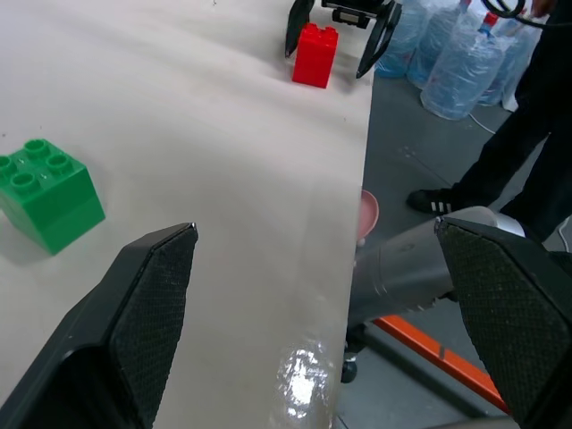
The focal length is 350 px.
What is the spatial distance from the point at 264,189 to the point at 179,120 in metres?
0.09

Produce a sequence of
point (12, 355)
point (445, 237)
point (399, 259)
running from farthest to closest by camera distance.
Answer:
point (399, 259) > point (12, 355) > point (445, 237)

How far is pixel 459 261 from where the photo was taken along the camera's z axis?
91 mm

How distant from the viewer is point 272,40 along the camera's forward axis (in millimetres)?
356

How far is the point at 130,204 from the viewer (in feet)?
0.64

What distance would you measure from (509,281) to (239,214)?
0.15 metres

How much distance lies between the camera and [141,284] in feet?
0.22

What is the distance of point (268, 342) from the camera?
155 millimetres

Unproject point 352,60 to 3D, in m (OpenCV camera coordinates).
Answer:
(0.066, -0.155, 0.354)

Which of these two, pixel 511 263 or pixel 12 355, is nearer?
pixel 511 263

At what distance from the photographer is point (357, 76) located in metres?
0.33

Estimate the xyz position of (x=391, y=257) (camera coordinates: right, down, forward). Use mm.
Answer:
(131, 55, 442)

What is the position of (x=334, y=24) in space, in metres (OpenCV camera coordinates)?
(0.055, -0.217, 0.401)

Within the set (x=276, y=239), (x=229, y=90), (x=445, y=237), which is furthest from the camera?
(x=229, y=90)

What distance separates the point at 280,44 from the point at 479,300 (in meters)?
0.34

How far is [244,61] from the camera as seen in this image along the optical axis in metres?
0.32

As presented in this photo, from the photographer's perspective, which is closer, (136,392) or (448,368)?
(136,392)

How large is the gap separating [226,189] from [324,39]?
0.523 feet

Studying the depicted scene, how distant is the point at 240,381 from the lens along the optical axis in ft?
0.47

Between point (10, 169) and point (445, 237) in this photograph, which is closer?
point (445, 237)

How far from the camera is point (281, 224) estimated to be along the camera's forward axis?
0.661ft

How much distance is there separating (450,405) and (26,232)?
94.6 cm

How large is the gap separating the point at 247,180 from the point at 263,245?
0.05 m
